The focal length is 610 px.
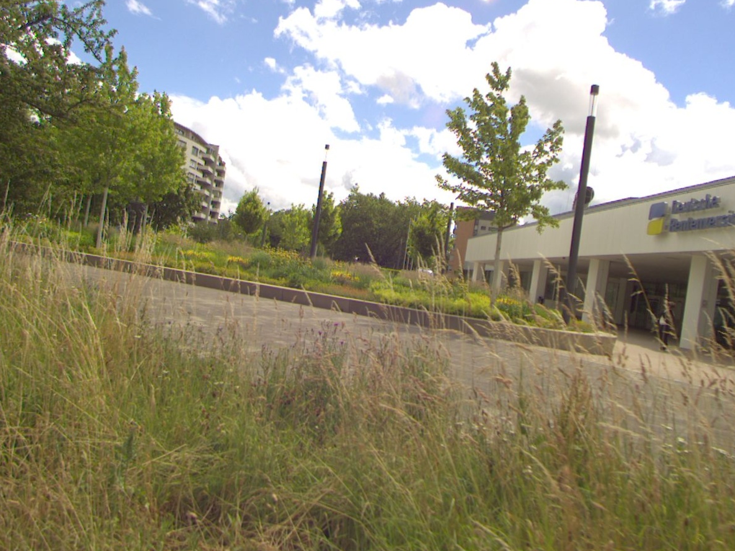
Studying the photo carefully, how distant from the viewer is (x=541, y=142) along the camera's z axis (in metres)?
14.4

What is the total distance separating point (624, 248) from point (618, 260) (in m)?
4.16

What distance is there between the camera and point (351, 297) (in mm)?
15561

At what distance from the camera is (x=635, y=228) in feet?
90.8

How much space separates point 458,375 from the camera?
798cm

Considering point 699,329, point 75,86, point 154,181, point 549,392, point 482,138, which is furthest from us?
point 154,181

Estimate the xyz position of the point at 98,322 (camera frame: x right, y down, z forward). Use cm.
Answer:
(-201, 34, 453)

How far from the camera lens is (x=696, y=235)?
74.9 ft

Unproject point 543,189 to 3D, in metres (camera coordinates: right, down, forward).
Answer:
(3.80, -1.78, 13.29)

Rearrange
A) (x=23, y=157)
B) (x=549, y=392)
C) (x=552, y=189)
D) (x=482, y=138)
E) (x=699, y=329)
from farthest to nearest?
(x=699, y=329) → (x=552, y=189) → (x=482, y=138) → (x=23, y=157) → (x=549, y=392)

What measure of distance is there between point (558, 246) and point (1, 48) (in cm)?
3184

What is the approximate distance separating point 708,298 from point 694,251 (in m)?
2.23

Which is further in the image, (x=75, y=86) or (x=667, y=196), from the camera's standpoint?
(x=667, y=196)

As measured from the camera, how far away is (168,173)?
2658cm

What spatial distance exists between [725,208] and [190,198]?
56715mm

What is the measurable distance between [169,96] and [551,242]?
79.5 ft

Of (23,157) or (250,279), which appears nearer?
(23,157)

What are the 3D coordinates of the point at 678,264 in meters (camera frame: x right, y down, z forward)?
(14.76, -0.52, 29.53)

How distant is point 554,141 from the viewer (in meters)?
14.4

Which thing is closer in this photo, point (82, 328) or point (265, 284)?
point (82, 328)

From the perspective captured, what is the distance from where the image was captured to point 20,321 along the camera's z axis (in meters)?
4.24

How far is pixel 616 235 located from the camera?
29544mm

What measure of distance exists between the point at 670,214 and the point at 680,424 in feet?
66.1
